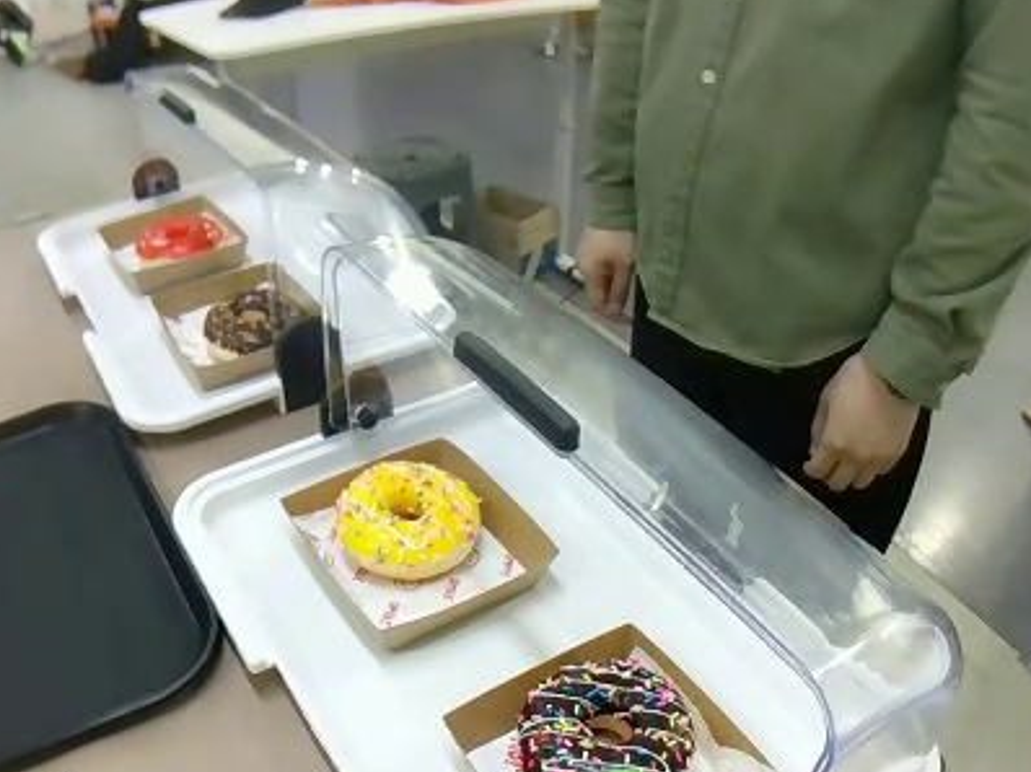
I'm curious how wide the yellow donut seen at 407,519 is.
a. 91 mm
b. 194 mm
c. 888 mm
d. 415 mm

a. 91 mm

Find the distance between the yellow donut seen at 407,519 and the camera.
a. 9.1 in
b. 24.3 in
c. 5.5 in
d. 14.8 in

b. 24.3 in

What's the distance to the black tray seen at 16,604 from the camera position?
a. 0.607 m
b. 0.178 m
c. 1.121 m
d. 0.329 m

a. 0.607 m

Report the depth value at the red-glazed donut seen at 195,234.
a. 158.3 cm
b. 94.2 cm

b. 94.2 cm

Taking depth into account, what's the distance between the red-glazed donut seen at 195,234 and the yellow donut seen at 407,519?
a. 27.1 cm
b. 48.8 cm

b. 48.8 cm

